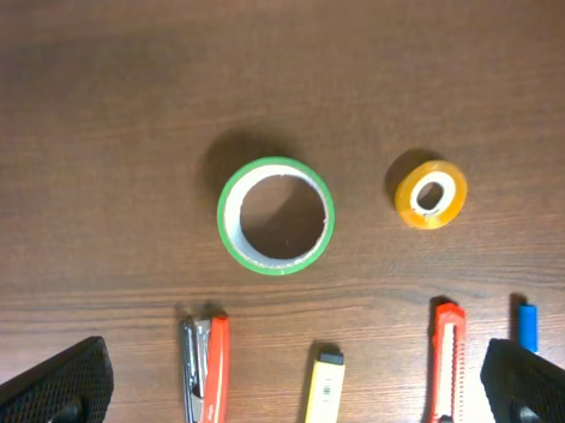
Operator: Suppose the frame were flipped horizontally; would the green tape roll at [270, 167] then be rightward of the yellow tape roll at [436, 173]?
(A) no
(B) yes
Robot: B
Operator: A robot computes the horizontal offset from the green tape roll at [270, 167] to the yellow tape roll at [436, 173] in image pixels, with x increasing rightward. Is that offset positive or negative?
(A) positive
(B) negative
Robot: A
